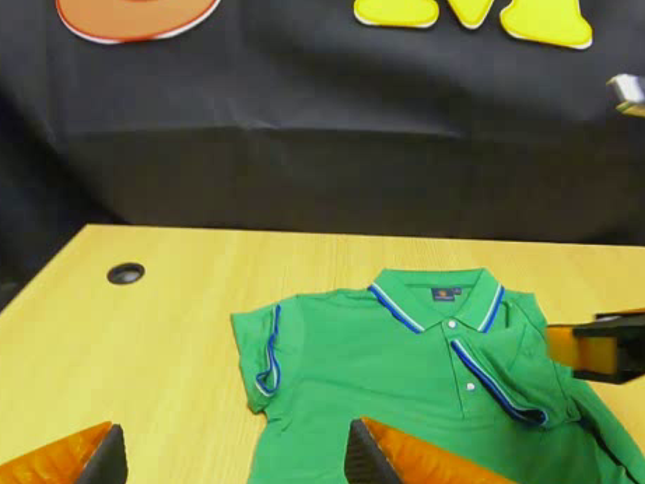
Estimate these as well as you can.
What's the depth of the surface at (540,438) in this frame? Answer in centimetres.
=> 32.0
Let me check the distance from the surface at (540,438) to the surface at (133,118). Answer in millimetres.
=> 645
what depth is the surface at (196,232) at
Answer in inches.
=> 25.9
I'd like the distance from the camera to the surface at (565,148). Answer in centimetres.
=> 57.5
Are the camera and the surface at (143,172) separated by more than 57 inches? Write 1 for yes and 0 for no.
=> 0
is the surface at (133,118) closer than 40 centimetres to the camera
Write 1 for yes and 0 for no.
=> 0
